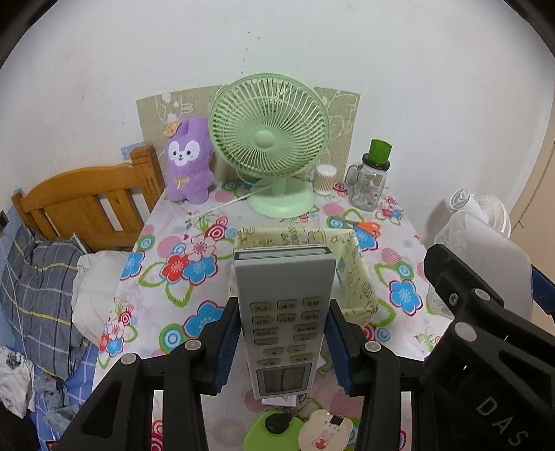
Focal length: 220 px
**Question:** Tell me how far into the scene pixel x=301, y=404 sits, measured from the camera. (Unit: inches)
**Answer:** Around 9.5 inches.

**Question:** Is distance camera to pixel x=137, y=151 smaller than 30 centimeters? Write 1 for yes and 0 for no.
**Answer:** 0

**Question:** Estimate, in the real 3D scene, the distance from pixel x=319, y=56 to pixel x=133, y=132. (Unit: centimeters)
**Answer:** Best guess: 54.6 centimeters.

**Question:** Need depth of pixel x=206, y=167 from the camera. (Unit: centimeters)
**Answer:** It's roughly 54.0 centimeters from the lens.

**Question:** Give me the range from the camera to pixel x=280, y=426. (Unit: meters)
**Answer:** The depth is 0.204 meters.

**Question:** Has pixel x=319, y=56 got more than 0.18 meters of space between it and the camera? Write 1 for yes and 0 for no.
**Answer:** 1

